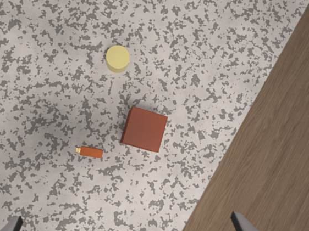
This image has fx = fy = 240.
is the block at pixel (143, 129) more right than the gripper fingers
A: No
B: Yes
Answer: B
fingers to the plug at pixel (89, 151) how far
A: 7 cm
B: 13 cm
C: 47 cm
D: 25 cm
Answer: D
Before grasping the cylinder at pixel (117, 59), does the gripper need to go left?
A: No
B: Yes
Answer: B
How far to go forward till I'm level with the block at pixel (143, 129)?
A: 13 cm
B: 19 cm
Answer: B
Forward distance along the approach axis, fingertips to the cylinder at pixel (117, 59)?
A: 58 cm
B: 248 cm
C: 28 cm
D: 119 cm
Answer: C
